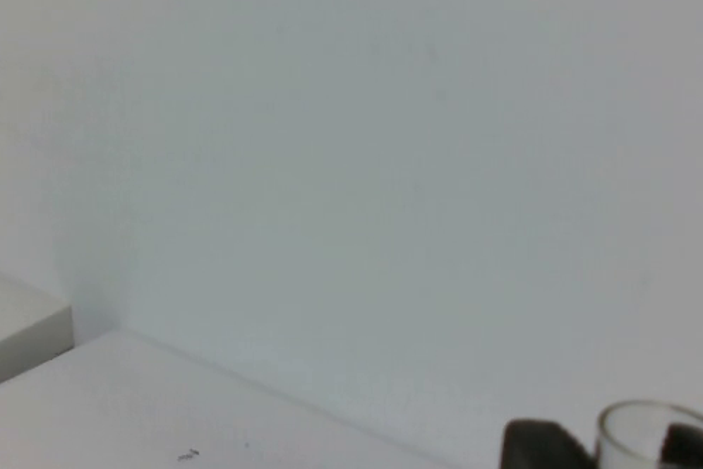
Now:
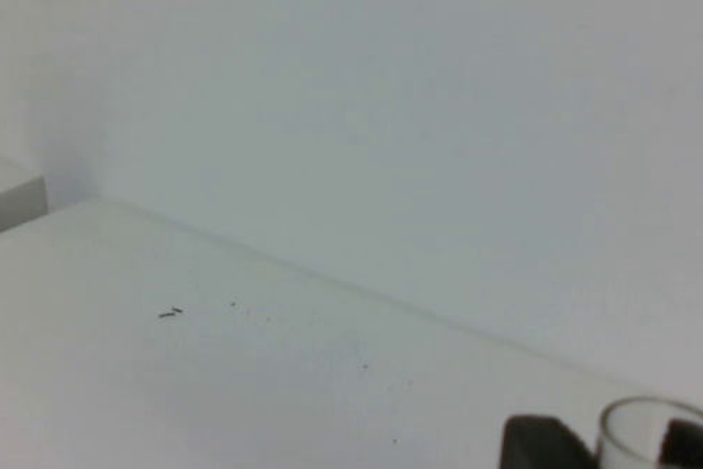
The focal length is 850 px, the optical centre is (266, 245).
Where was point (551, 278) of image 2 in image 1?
hidden
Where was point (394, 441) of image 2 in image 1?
out of view
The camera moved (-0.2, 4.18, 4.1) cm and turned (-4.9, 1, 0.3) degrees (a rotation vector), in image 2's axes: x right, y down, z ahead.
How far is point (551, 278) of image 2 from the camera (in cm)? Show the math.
In image 1: hidden, so can't triangulate
Estimated depth ≈ 43.0 cm
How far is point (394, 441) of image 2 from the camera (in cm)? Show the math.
In image 1: out of view, so can't triangulate
Estimated depth ≈ 37.1 cm
